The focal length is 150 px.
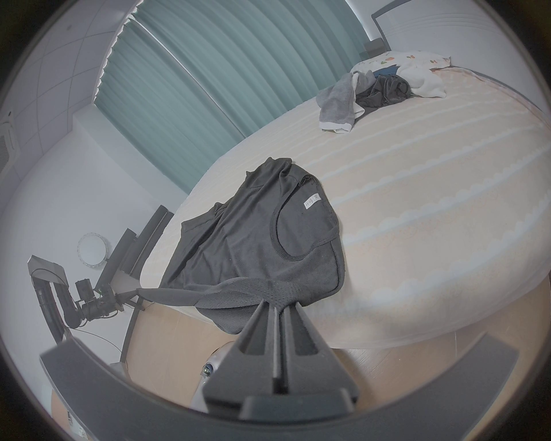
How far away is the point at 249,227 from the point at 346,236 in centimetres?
20.0

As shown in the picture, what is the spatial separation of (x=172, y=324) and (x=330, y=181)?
1525 mm

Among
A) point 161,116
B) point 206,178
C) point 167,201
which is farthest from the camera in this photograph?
point 167,201

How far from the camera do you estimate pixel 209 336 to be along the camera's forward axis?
709 millimetres

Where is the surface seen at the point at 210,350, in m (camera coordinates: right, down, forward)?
(-0.372, 0.736, 0.639)

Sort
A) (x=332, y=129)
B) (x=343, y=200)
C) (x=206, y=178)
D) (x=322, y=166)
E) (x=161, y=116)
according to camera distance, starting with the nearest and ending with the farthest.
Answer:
(x=343, y=200) < (x=322, y=166) < (x=332, y=129) < (x=206, y=178) < (x=161, y=116)

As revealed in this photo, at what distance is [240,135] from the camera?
5.272 feet

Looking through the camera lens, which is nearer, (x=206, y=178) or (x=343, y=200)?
(x=343, y=200)

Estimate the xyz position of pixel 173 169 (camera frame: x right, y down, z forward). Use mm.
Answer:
(-1695, -844, 2081)

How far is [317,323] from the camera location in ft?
0.474

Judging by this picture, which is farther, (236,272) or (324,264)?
(236,272)

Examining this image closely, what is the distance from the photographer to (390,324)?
0.103m

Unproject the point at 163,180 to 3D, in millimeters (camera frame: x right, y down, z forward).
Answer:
(-1929, -692, 2137)

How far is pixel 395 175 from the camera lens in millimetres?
188

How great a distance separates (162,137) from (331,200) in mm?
2499

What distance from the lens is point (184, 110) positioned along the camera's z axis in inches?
54.15

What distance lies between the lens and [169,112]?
1376mm

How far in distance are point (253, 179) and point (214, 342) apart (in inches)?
35.11

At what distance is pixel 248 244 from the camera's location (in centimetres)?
28.0

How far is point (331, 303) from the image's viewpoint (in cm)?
14.6

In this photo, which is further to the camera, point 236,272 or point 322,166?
point 322,166

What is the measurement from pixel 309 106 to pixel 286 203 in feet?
2.860

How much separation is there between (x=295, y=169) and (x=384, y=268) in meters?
0.278
